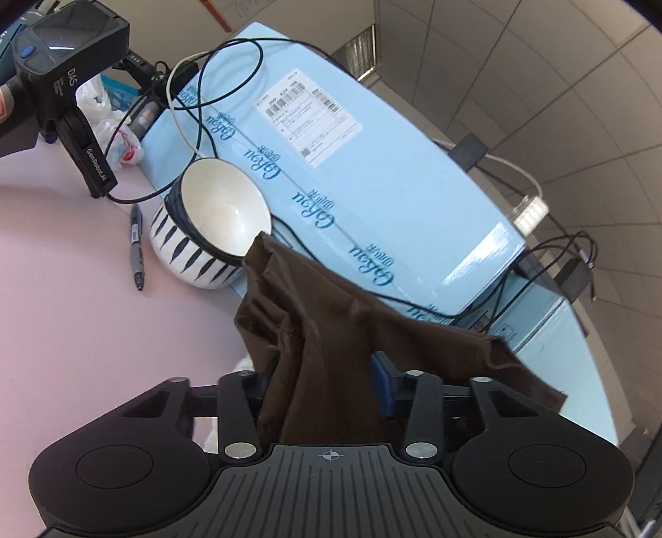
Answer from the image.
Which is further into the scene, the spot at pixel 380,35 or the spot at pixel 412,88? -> The spot at pixel 412,88.
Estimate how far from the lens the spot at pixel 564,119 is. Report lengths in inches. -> Roughly 62.1 in.
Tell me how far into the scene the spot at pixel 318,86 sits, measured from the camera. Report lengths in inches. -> Roughly 12.8 in.
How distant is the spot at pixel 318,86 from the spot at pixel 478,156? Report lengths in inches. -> Roughly 9.6 in.
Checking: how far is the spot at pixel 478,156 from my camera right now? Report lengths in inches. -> Roughly 15.1 in.
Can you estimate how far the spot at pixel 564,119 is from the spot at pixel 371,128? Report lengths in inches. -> Roughly 93.3 in.
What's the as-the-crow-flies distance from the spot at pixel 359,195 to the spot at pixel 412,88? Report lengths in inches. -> Roughly 153.5 in.
